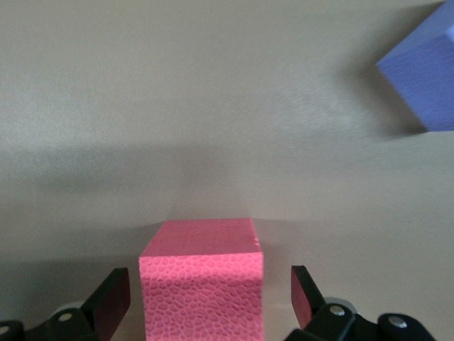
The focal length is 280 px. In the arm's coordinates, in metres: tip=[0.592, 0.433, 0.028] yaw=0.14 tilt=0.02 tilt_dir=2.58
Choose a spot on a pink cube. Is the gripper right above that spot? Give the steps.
Pink cube: pixel (201, 280)
Spot straight below the gripper: (210, 271)
Gap right in the image ≈ -0.002 m
Gap up in the image ≈ 0.011 m, after correcting for the viewing angle (in raw pixels, the point is below the landing spot)
Image right, in the arm's axes = (cos(yaw), sin(yaw)) = (cos(0.14), sin(0.14)) = (0.990, 0.140)
Image up, in the arm's axes = (-sin(yaw), cos(yaw)) = (-0.140, 0.990)
Move = gap right * image right + gap up * image up = -0.002 * (0.990, 0.140) + 0.011 * (-0.140, 0.990) = (-0.004, 0.011) m
Target = tip + move = (0.592, 0.433) + (-0.004, 0.011) = (0.588, 0.444) m
Distance to move = sqrt((-0.004)^2 + 0.011^2) = 0.012 m
Lined up (within 0.02 m)? 0.012 < 0.02, so yes
